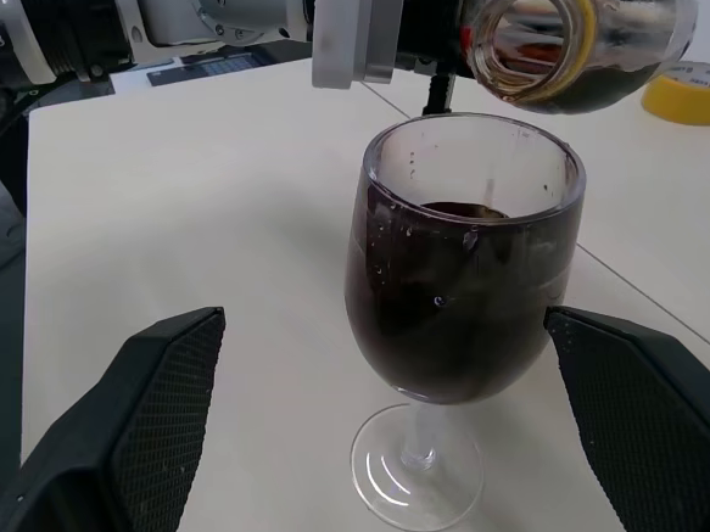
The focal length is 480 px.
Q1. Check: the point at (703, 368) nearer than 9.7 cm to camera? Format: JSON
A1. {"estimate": true}

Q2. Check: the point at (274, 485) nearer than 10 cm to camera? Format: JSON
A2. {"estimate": false}

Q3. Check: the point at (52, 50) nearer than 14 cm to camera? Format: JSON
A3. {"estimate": false}

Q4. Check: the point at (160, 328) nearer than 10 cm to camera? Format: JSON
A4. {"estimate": true}

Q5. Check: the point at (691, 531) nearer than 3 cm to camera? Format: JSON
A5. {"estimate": false}

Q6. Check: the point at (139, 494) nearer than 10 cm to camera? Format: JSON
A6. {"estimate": true}

